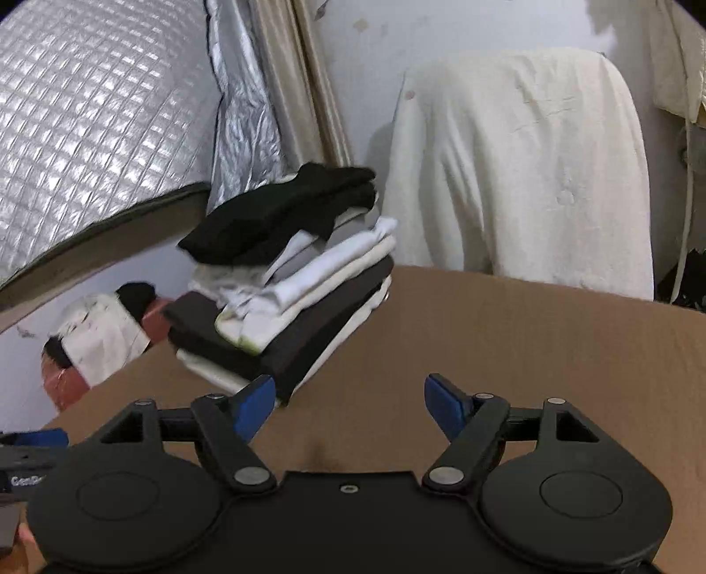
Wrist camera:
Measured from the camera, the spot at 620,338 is 16.6 inches away.
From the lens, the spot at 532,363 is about 17.4 inches away.
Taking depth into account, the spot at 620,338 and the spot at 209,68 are 55.6 inches apart.
